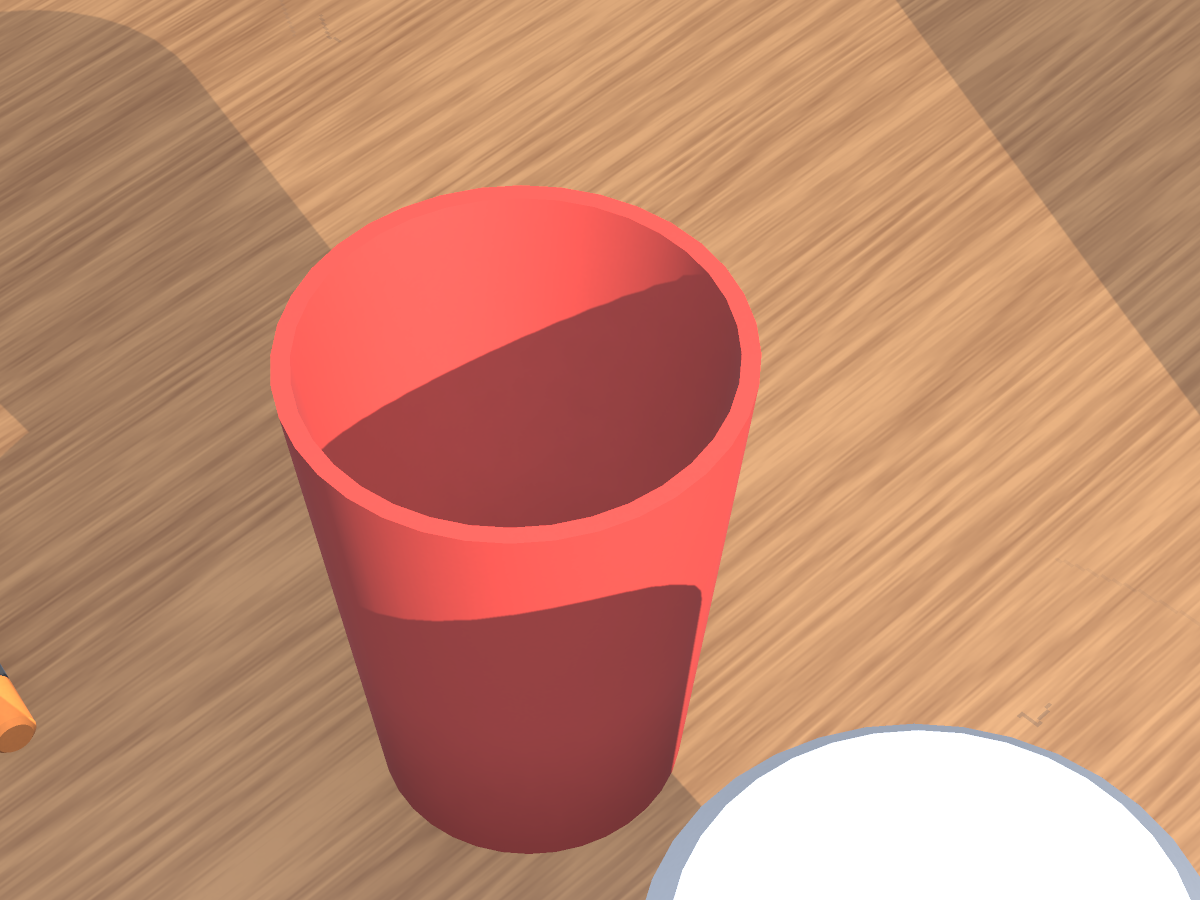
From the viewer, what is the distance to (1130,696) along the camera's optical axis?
1.772ft

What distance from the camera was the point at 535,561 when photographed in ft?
1.460

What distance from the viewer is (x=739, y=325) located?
0.469 metres

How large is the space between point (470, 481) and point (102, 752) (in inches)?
3.16

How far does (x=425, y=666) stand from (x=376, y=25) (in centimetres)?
22.5

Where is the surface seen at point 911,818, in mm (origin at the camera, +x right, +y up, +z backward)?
(40, -47, -391)

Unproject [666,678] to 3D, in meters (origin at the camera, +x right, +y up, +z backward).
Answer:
(0.011, -0.037, -0.492)

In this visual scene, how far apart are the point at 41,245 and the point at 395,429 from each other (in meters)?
0.140

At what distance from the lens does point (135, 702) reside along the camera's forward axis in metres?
0.541

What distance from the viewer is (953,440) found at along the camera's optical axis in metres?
0.581

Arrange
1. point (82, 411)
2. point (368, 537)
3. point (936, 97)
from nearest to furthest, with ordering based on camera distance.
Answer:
1. point (368, 537)
2. point (82, 411)
3. point (936, 97)

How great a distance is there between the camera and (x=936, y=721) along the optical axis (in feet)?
1.762

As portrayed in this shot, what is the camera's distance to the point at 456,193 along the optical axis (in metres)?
0.489

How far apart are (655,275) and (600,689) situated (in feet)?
0.218

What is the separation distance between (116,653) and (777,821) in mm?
192

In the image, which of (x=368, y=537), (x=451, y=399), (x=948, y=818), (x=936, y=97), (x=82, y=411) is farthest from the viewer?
(x=936, y=97)

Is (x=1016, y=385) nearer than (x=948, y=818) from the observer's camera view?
No

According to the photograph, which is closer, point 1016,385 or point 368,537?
point 368,537

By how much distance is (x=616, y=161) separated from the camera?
2.075 feet

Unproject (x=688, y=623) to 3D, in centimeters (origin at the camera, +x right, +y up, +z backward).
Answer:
(1.4, -2.7, -48.5)

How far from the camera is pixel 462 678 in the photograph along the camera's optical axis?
0.474 meters

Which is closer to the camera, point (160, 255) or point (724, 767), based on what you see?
point (724, 767)

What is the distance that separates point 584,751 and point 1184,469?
0.146 metres
